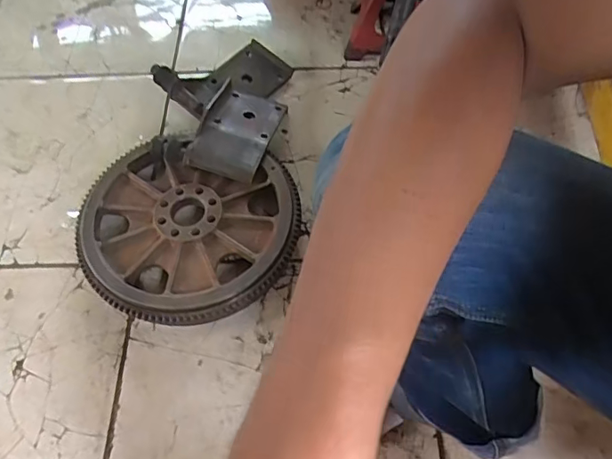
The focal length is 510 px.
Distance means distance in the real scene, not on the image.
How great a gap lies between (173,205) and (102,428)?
305 millimetres

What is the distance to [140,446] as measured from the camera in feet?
2.045

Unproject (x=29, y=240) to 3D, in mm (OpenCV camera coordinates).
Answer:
(-409, 16, 763)

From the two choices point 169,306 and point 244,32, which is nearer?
point 169,306

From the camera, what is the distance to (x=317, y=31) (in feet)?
3.094

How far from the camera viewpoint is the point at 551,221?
290 mm

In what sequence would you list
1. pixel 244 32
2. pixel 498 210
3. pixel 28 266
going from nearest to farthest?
pixel 498 210
pixel 28 266
pixel 244 32

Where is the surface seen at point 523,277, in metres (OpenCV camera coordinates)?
(0.126, 0.028, 0.299)

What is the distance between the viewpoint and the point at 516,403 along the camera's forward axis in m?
0.476

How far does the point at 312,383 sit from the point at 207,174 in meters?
0.616

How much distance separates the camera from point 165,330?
2.290 ft

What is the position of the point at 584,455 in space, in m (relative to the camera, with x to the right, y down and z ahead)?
(0.331, 0.269, 0.611)

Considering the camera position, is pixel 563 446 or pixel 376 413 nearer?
pixel 376 413

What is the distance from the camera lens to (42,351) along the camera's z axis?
27.02 inches

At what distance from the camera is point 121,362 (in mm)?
681

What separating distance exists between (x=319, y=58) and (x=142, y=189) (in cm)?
39.1

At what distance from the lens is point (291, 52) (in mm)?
920

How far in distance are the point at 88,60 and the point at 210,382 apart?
24.65 inches

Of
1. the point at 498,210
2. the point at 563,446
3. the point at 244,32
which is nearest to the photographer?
the point at 498,210

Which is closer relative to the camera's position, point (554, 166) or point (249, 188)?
point (554, 166)

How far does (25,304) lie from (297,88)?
1.757 ft

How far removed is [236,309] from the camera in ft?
2.253

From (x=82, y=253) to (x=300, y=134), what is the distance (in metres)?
0.379
